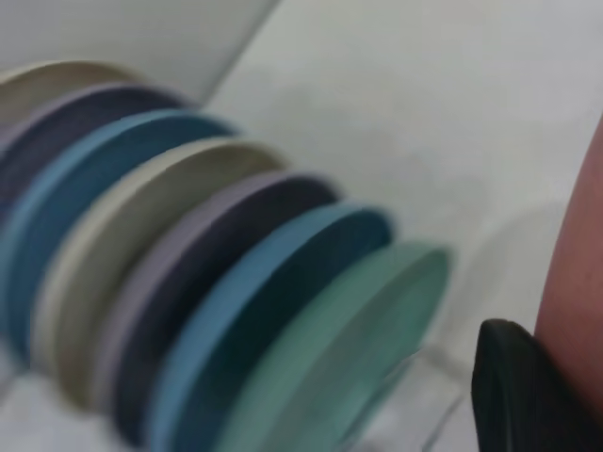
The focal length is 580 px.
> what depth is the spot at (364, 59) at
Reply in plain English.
About 45.8 centimeters.
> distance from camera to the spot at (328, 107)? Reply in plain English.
Approximately 45.5 centimeters.
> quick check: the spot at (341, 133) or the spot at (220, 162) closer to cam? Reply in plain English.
The spot at (220, 162) is in front.
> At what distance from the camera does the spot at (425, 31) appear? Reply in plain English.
That's 45.3 centimeters.
